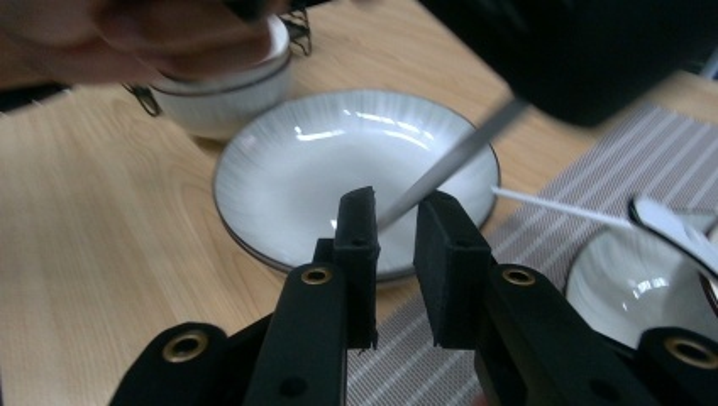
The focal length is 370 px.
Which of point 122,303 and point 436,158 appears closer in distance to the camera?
point 122,303

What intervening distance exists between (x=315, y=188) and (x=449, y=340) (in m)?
0.19

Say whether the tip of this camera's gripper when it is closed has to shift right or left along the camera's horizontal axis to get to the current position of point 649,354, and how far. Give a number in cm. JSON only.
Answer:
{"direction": "right", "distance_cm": 3.4}

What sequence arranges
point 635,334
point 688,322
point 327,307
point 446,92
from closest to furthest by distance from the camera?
point 327,307, point 688,322, point 635,334, point 446,92

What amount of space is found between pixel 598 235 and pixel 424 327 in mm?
104

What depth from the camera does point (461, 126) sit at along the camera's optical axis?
0.26 m

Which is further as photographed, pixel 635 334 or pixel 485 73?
pixel 485 73

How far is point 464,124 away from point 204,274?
0.659 ft

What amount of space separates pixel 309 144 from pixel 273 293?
0.12 metres

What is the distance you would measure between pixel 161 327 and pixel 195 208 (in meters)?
0.09

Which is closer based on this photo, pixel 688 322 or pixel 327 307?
pixel 327 307

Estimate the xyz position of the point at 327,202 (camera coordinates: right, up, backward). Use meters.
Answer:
(-0.021, 0.000, -0.252)

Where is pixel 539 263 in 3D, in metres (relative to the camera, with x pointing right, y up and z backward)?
(0.109, -0.037, -0.221)

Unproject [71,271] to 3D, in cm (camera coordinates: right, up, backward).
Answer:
(-17.9, -4.3, -22.9)

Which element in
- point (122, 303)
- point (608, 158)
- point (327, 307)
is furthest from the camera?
point (608, 158)

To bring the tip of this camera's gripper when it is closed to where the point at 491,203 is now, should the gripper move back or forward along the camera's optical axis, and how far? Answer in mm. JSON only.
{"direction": "forward", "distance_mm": 90}

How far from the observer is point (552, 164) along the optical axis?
0.942 ft

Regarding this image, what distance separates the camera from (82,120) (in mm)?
357

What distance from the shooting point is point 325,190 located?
0.853ft

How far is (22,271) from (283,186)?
17.0 cm

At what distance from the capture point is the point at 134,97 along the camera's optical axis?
0.39 meters

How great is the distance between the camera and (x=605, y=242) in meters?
0.20

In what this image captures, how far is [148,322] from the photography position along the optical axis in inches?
7.96

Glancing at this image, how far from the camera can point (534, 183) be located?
272 mm

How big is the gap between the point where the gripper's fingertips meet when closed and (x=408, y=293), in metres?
0.11

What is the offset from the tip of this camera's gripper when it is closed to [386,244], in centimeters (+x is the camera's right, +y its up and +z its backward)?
(0.8, -1.9, -11.0)

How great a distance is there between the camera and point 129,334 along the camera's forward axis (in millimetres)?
197
